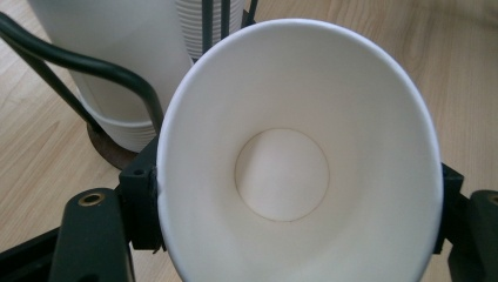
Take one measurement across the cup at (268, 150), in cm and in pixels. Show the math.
True size ≈ 7.7 cm
Edge pixels: (157, 150), (437, 150)
Size in the image = 437 - 157 = 280 px
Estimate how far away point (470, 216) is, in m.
0.061
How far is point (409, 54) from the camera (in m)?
0.302
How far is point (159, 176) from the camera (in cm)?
7.2
